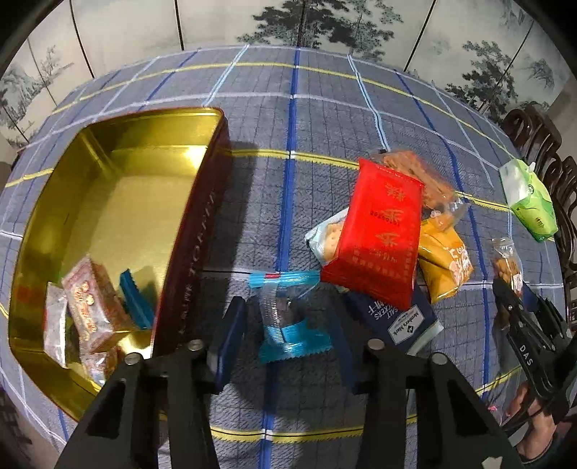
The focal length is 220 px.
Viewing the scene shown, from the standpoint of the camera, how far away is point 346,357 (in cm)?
7.6

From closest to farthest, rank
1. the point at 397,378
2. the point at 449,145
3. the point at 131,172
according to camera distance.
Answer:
the point at 397,378, the point at 131,172, the point at 449,145

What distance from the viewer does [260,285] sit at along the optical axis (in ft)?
0.429

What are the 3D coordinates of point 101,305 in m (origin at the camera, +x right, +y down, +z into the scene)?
(-0.099, 0.032, 0.084)

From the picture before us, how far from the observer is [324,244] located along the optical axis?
0.142 m

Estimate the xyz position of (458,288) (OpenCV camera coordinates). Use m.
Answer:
(0.131, 0.033, 0.131)

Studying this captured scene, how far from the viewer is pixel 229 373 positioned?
0.240 ft

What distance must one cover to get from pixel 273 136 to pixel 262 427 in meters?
0.237

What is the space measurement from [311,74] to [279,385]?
1.224ft

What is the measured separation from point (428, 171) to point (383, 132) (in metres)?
0.078

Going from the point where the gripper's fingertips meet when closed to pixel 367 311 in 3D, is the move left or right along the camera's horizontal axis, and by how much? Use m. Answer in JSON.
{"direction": "right", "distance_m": 0.050}

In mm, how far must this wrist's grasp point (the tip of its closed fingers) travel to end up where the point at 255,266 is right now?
33

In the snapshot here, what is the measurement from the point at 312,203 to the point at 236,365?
128mm

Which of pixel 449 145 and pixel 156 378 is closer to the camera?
pixel 156 378

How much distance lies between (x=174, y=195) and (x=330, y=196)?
12.8 centimetres

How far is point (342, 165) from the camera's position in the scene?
188 mm

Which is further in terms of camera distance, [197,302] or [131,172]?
[131,172]

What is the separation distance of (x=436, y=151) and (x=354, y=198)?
0.184m

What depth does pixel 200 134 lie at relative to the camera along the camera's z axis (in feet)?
0.532

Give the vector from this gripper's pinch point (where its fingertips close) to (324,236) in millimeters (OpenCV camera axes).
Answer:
(24, -41, 12)

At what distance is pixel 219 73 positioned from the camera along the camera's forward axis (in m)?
0.246

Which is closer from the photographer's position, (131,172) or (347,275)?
(347,275)

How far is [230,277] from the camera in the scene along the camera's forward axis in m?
0.142

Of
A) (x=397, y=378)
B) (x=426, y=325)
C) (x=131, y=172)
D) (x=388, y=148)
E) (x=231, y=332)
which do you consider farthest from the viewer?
(x=388, y=148)

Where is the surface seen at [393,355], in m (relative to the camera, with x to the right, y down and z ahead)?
(0.039, 0.040, 0.068)

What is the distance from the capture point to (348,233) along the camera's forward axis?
13.2 cm

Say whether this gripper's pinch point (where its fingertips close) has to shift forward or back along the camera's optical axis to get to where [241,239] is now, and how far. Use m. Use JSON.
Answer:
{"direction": "forward", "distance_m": 0.022}
